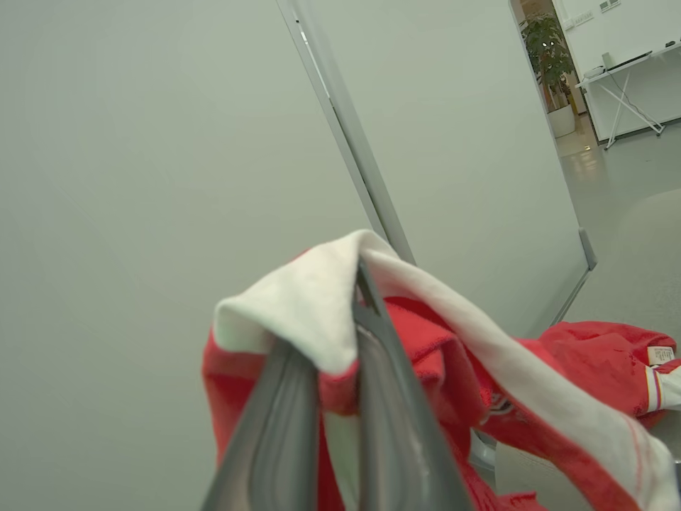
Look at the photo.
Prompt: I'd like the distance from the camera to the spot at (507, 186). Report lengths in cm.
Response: 106.6 cm

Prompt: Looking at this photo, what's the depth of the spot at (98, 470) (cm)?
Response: 40.7 cm

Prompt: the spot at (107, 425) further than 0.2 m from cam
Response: yes

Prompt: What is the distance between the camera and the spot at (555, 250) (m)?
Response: 1.214 m

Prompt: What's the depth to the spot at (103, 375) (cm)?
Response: 41.7 cm

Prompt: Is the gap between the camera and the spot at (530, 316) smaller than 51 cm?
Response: no

